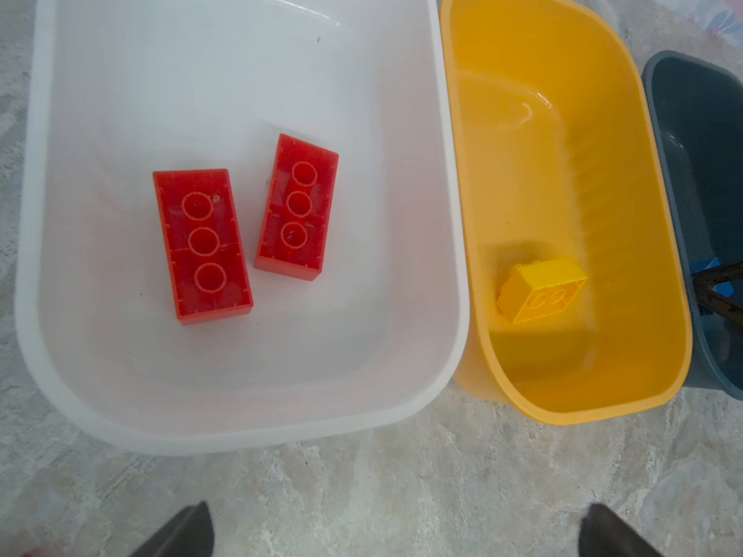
1. Should the camera pan right to bring the yellow tub at <544, 87> to the centre of the shot?
yes
2. Before grasping, the arm should get the yellow tub at <544, 87> into the image centre. Should the camera yaw left or right?
right
